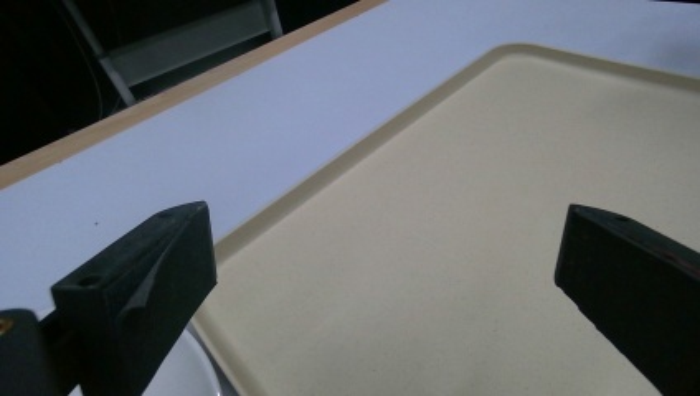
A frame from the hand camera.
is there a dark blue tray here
No.
What's farther from the viewpoint: the tray at x=461, y=205 or the point at x=337, y=28?
The point at x=337, y=28.
Estimate the distance from the camera to the point at x=444, y=45. Report lengths in inches.
16.0 inches.
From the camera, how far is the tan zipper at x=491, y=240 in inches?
No tan zipper in view, so I can't say.
From where this photo was taken, how far away is the point at x=496, y=81 in inches?
13.0 inches.
